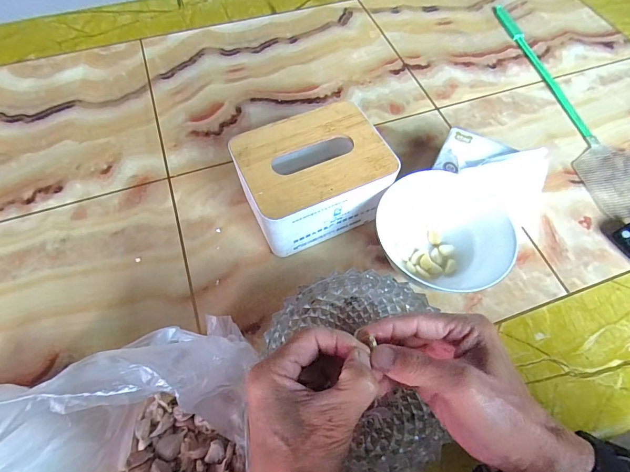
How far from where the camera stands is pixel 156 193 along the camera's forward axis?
46.3 cm

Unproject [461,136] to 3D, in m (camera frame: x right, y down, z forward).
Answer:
(0.176, -0.119, 0.426)

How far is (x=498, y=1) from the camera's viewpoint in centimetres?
69.5

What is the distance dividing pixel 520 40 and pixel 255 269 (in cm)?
61.7

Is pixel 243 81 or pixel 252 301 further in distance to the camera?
pixel 243 81

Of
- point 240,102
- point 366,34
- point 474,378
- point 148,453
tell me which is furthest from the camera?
point 366,34

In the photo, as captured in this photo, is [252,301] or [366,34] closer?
[252,301]

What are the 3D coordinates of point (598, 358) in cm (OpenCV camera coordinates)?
(29.7, 12.8, 37.2)

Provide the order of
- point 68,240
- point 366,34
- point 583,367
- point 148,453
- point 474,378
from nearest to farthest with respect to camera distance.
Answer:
point 474,378, point 148,453, point 583,367, point 68,240, point 366,34

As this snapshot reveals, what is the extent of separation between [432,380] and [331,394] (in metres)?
0.068

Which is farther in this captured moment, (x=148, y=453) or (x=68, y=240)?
(x=68, y=240)

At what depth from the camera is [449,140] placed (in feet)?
1.396

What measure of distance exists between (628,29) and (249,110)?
72.2 cm

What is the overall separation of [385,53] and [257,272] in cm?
44.5

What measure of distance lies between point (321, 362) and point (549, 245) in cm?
33.8

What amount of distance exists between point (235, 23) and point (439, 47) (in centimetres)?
36.5

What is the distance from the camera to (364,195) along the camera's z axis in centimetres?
37.7

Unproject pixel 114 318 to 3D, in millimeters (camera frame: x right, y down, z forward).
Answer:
(-216, 88, 382)

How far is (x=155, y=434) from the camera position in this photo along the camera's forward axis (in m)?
0.313

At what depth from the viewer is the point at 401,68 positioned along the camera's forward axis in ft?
1.948

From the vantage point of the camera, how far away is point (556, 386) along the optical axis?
1.179 feet

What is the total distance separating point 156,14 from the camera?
2.157 feet

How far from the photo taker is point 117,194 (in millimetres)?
463
